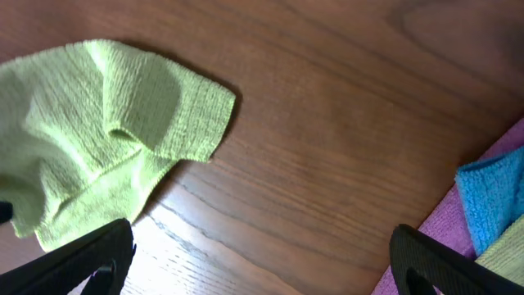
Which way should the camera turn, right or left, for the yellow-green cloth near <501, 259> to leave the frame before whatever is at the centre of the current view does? left
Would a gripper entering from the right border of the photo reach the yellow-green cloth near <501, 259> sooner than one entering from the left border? yes
